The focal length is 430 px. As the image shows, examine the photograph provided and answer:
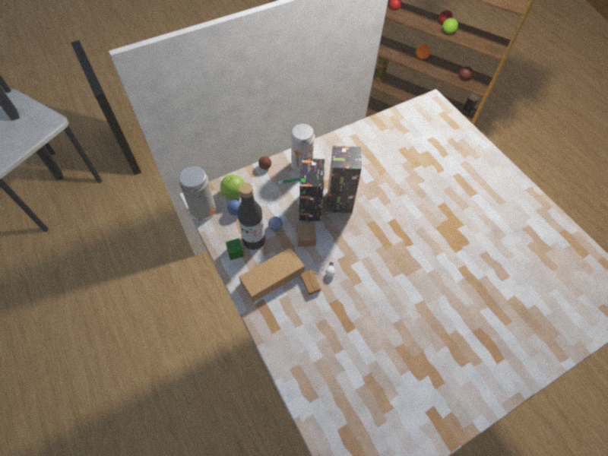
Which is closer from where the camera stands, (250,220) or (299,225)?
(250,220)

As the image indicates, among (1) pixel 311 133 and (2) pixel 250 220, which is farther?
(1) pixel 311 133

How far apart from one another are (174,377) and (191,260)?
0.572 meters

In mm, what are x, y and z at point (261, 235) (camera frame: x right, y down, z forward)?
(-108, 20, 1090)

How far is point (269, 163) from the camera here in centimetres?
124.4

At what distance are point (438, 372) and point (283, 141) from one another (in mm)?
1174

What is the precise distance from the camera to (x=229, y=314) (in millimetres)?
2015

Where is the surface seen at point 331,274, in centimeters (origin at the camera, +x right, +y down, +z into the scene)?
(7.0, 11.8, 107.3)

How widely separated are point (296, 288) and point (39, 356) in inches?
58.18

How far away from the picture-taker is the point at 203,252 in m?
2.184

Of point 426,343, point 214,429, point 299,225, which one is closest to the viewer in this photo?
point 426,343

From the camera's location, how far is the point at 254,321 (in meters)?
1.024

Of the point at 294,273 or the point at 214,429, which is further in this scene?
the point at 214,429

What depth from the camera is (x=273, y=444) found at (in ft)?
5.680

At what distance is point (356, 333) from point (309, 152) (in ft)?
1.661

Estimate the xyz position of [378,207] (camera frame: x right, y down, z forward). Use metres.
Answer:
(0.212, -0.059, 1.207)

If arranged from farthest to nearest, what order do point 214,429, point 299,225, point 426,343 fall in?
point 214,429, point 299,225, point 426,343

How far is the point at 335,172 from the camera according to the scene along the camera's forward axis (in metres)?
1.045

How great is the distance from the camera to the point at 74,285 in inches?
81.71

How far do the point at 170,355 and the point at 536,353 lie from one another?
4.873 feet

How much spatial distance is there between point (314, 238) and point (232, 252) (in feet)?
0.695

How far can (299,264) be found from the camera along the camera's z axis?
3.494 ft

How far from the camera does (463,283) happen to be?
1.089 meters
